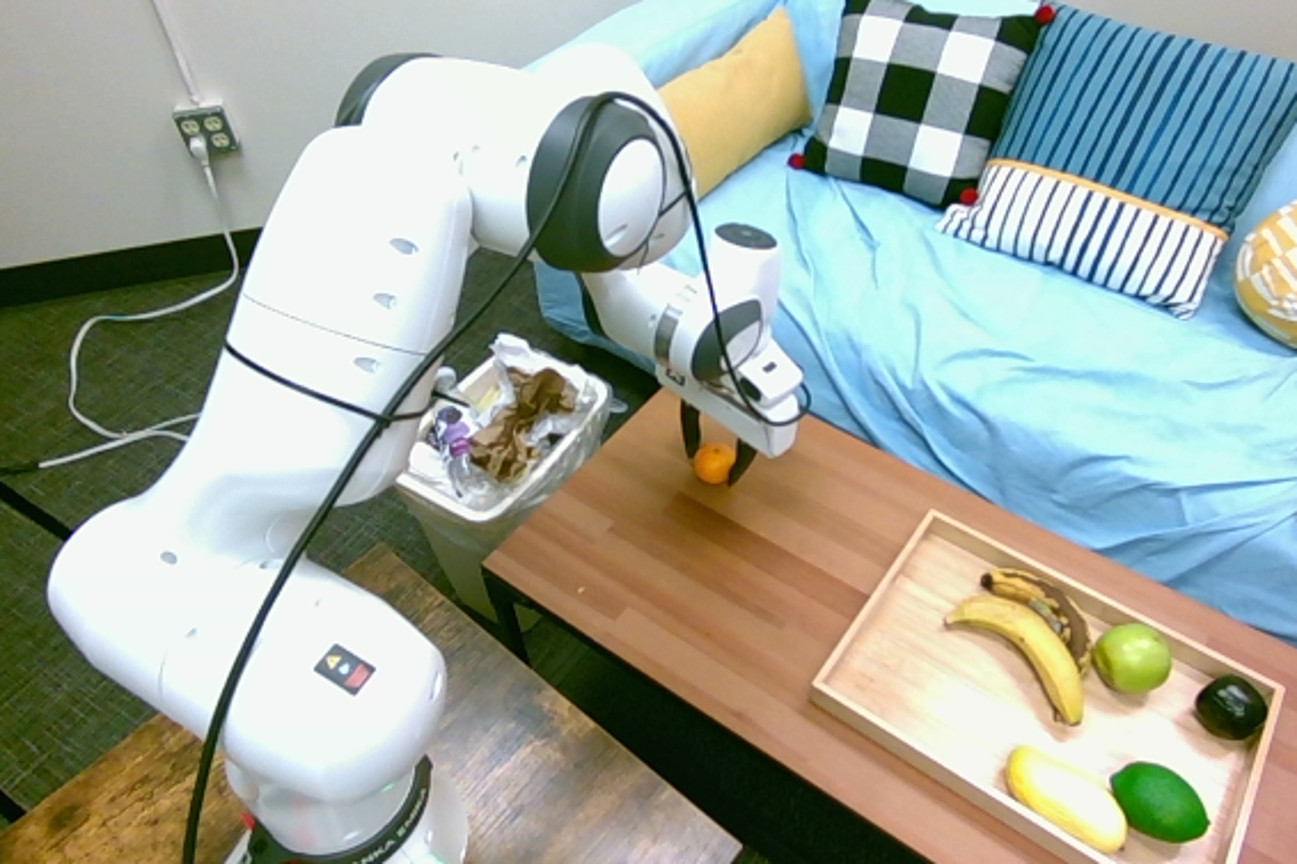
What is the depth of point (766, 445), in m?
1.086
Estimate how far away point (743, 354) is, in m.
0.944
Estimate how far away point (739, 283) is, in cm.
93.9
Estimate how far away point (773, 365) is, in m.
1.049
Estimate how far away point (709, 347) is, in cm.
91.4
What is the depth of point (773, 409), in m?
1.045
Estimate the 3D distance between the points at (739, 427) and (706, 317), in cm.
22.1
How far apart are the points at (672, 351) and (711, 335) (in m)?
0.046
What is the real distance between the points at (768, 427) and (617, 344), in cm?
21.1
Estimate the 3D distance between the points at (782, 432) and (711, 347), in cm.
19.3
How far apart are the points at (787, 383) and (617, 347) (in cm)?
20.1
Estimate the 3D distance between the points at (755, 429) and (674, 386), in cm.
12.8
